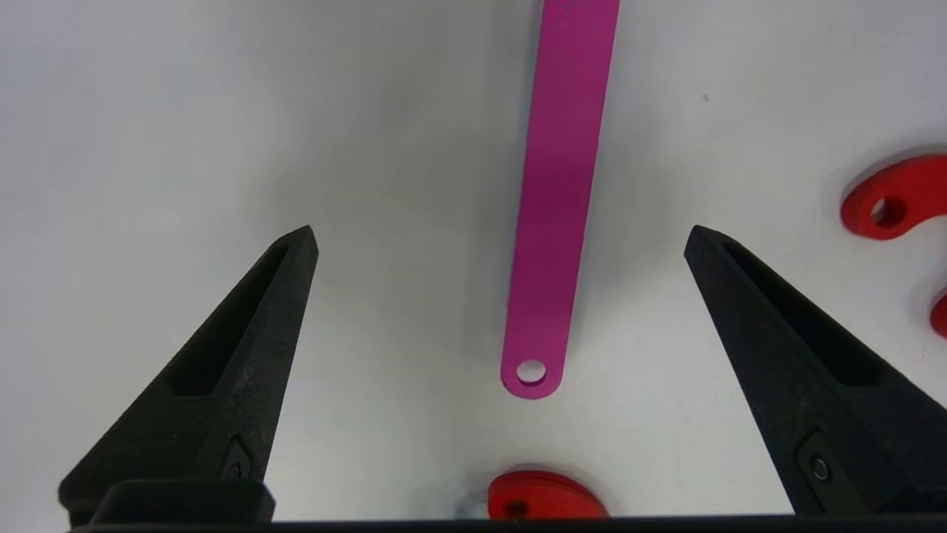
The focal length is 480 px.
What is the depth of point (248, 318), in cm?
9.2
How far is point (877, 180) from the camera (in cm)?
14.2
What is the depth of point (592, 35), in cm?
12.4
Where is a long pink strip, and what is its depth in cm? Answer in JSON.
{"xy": [577, 32], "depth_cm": 12.4}
